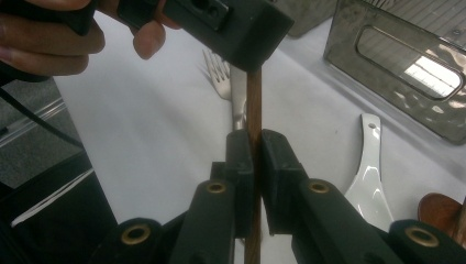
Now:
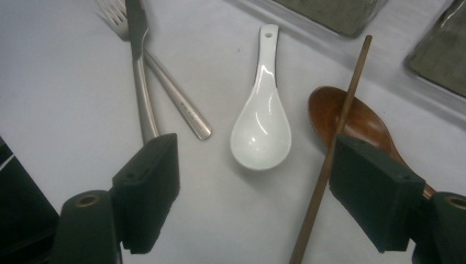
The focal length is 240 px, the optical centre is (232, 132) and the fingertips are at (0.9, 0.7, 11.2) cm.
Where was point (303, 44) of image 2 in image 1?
[403, 140]
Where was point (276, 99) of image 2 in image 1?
[381, 194]
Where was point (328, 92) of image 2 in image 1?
[439, 201]
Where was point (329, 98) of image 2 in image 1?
[439, 206]
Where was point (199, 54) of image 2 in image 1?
[296, 127]
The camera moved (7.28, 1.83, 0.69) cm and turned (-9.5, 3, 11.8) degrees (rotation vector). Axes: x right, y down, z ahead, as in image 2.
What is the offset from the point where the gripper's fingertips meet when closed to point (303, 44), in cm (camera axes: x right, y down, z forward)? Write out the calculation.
Same point in image 1: (403, 140)
Lens distortion: small
With the camera's turn undone = (403, 140) rotated by (9.5, -3, -11.8) degrees = (382, 67)
Parallax in x = 382 − 303 = 79 px
Pixels from centre = 382 − 232 = 150 px
Depth = (focal length × move right − pixels from centre × move ahead) / parallax = (240 × 7.28 − 150 × 0.69) / 79 = (1747.2 − 103.5) / 79 = 1643.7 / 79 = 20.8 cm
Right of the camera = (x − centre x) × depth / focal length = (303 − 232) × 20.8 / 240 = 6.2 cm
Down from the camera = (y − centre y) × depth / focal length = (44 − 132) × 20.8 / 240 = -7.6 cm
From the fingertips = (right, down, depth) − fingertips = (6.2, -7.6, 20.8) − (0.9, 0.7, 11.2) = (5.3, -8.3, 9.6) cm
Would closing now pinch that exact spot? no
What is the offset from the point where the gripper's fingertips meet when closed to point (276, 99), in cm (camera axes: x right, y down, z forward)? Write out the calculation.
Same point in image 1: (381, 194)
Lens distortion: small
With the camera's turn undone = (381, 194) rotated by (9.5, -3, -11.8) degrees = (367, 123)
Parallax in x = 367 − 276 = 91 px
Pixels from centre = 367 − 232 = 135 px
Depth = (focal length × move right − pixels from centre × move ahead) / parallax = (240 × 7.28 − 135 × 0.69) / 91 = (1747.2 − 93.15) / 91 = 1654.05 / 91 = 18.2 cm
Right of the camera = (x − centre x) × depth / focal length = (276 − 232) × 18.2 / 240 = 3.3 cm
Down from the camera = (y − centre y) × depth / focal length = (99 − 132) × 18.2 / 240 = -2.5 cm
From the fingertips = (right, down, depth) − fingertips = (3.3, -2.5, 18.2) − (0.9, 0.7, 11.2) = (2.4, -3.2, 7.0) cm
Would closing now pinch that exact spot? no
